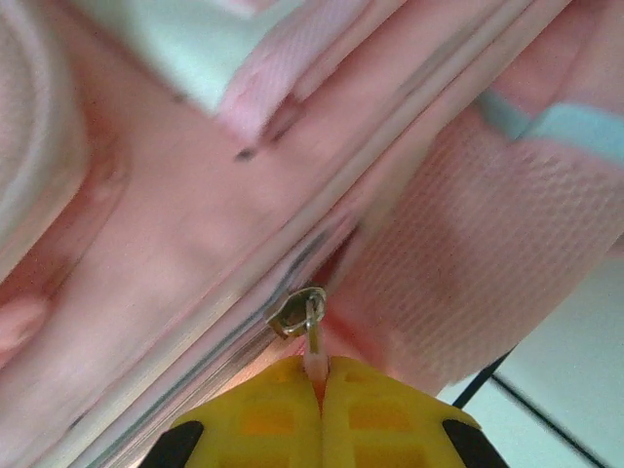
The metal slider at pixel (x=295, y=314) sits 9.5 cm from the camera.
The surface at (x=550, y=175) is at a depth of 10.4 cm.
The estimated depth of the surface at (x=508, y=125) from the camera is 11.2 cm.
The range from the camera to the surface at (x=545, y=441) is 15.0 cm.
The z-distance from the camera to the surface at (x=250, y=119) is 9.2 cm.
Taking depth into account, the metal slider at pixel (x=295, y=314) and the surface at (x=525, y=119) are 8.6 cm apart.
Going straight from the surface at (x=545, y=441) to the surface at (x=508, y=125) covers 12.4 cm.
